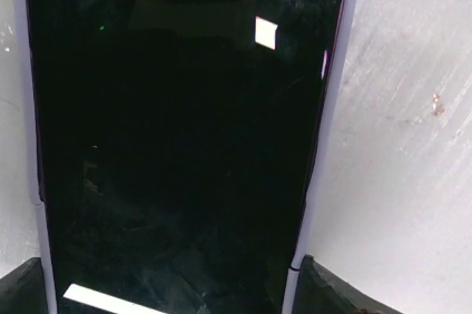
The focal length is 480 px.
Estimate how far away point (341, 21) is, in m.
0.112
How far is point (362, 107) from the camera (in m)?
0.129
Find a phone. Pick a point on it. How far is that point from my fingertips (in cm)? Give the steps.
Where the fingertips would meet: pixel (172, 266), depth ≈ 14.9 cm
Phone: pixel (184, 29), depth ≈ 10.8 cm
Forward = object depth - fingertip depth = 10.8 - 14.9 = -4.1 cm
Right of the fingertips ≈ 0.3 cm
Down from the fingertips ≈ -5.8 cm
Total distance = sqrt(forward^2 + right^2 + down^2) = sqrt((-4.1)^2 + 0.3^2 + (-5.8)^2) = 7.1 cm
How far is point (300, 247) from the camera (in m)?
0.135
